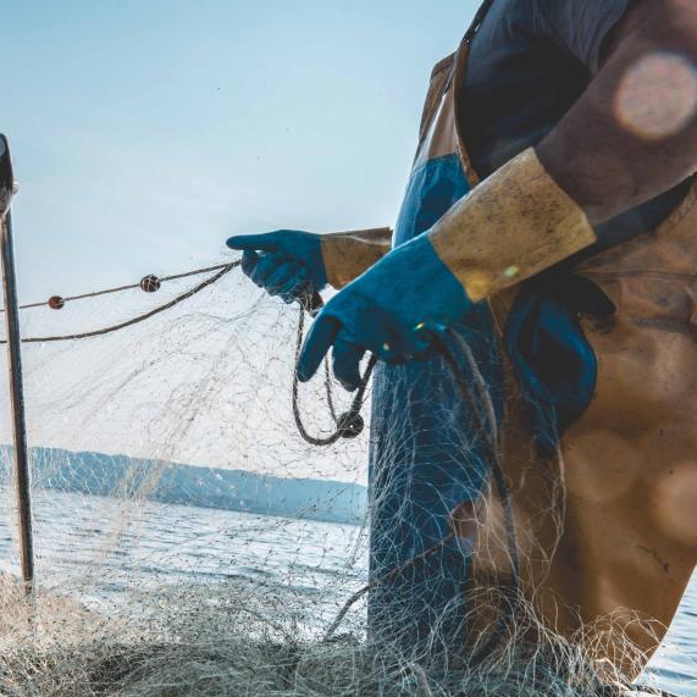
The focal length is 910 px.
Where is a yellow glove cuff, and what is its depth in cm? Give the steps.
Location: (509, 228)
Opposite edges: (443, 263), (570, 198)
Size in pixels = √((570 − 443)² + (263 − 198)²) = 143 px
Physical size ≈ 12.3 cm
Distance = focal length × physical size ÷ size in pixels = 910 × 12.3 ÷ 143 = 78.3 cm
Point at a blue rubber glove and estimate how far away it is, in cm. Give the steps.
Location: (386, 313)
Opposite edges: (297, 372), (452, 272)
Size in pixels = √((452 − 297)² + (372 − 272)²) = 184 px
Physical size ≈ 16.7 cm
Distance = focal length × physical size ÷ size in pixels = 910 × 16.7 ÷ 184 = 82.6 cm
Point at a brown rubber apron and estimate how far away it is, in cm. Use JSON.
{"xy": [636, 411], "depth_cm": 85.5}
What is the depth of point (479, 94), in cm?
99.1
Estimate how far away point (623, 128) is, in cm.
74.4
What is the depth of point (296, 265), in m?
1.252
